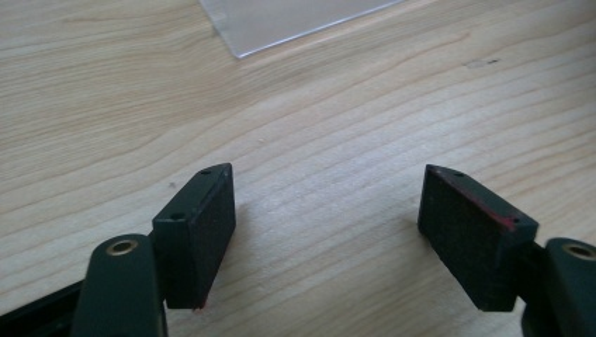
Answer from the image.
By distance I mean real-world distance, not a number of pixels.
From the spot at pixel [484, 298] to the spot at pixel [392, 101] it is 4 inches.
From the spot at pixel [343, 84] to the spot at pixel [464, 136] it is 2 inches.
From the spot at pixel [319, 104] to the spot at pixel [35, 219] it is 5 inches.
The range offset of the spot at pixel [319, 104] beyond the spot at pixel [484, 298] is 3 inches.
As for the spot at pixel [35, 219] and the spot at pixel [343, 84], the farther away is the spot at pixel [343, 84].
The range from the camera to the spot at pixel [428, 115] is 5 inches.
